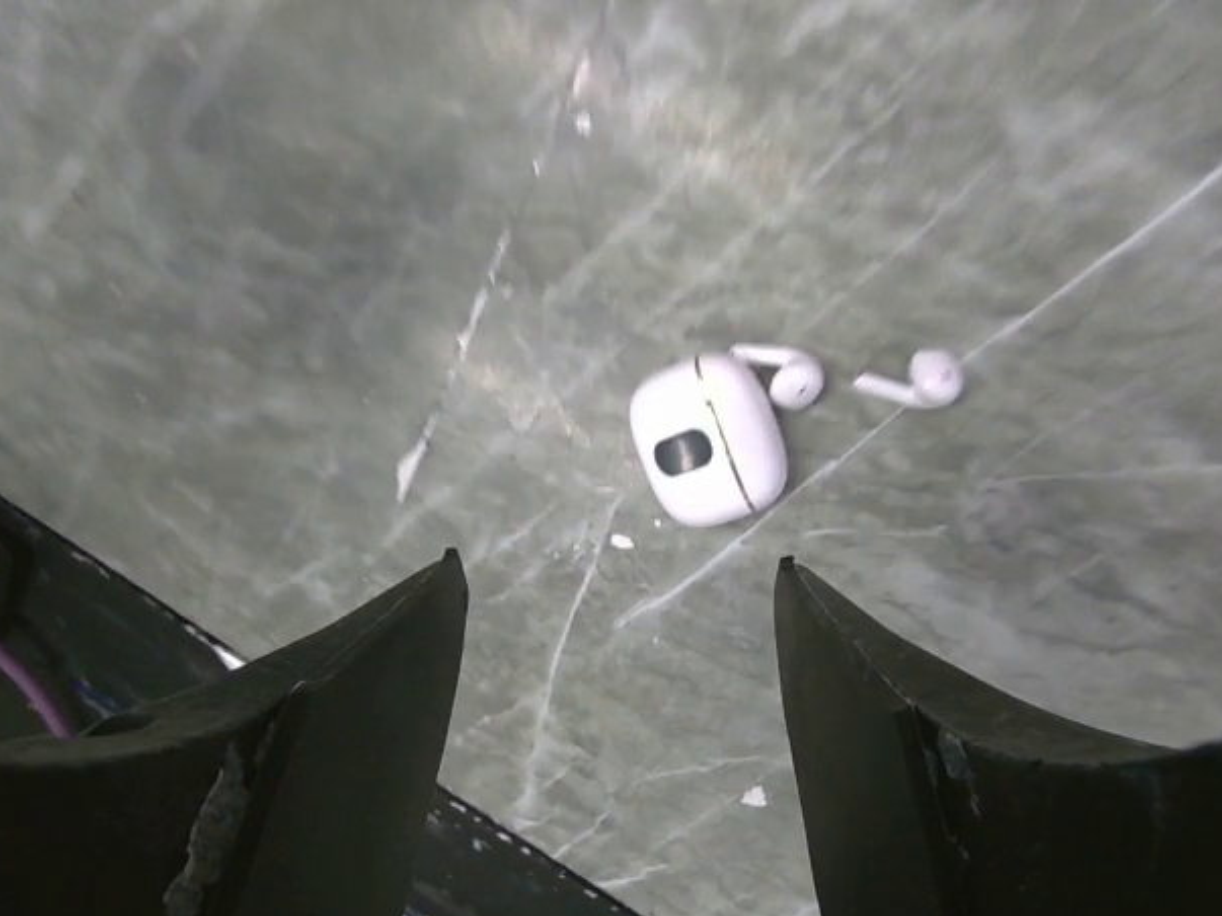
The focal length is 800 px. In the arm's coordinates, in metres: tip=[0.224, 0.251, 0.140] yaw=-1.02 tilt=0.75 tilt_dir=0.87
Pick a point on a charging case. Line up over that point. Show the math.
Charging case: at (704, 426)
Going straight down, the gripper lands at: (726, 484)
Error right in the picture ≈ -0.007 m
Error up in the picture ≈ 0.019 m
Picture right, in the arm's axes = (cos(yaw), sin(yaw)) = (cos(-1.02), sin(-1.02)) = (0.523, -0.852)
Picture up, in the arm's axes = (-sin(yaw), cos(yaw)) = (0.852, 0.523)
Move = error right × picture right + error up × picture up = -0.007 × (0.523, -0.852) + 0.019 × (0.852, 0.523) = (0.013, 0.016) m
Goal = tip + move = (0.224, 0.251) + (0.013, 0.016) = (0.237, 0.267) m
Distance to move = √(0.013² + 0.016²) = 0.021 m
Lined up to begin with (within 0.02 m)? 0.021 ≥ 0.02, so no
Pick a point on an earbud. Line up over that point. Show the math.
Earbud: at (799, 379)
Going straight down, the gripper lands at: (726, 484)
Error right in the picture ≈ 0.020 m
Error up in the picture ≈ 0.032 m
Picture right, in the arm's axes = (cos(yaw), sin(yaw)) = (cos(-1.02), sin(-1.02)) = (0.523, -0.852)
Picture up, in the arm's axes = (-sin(yaw), cos(yaw)) = (0.852, 0.523)
Move = error right × picture right + error up × picture up = 0.020 × (0.523, -0.852) + 0.032 × (0.852, 0.523) = (0.038, 0.000) m
Goal = tip + move = (0.224, 0.251) + (0.038, 0.000) = (0.262, 0.251) m
Distance to move = √(0.038² + 0.000²) = 0.038 m
Lined up to begin with (within 0.02 m)? 0.038 ≥ 0.02, so no
